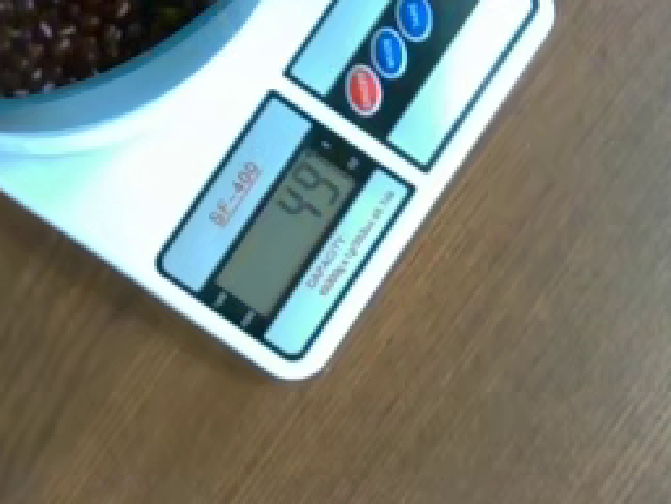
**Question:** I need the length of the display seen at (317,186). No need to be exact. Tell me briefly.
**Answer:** It comes to about 5 cm.

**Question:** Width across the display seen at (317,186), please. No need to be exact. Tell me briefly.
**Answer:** About 2 cm.

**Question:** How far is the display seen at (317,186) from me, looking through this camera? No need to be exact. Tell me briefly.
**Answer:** That's 27 cm.

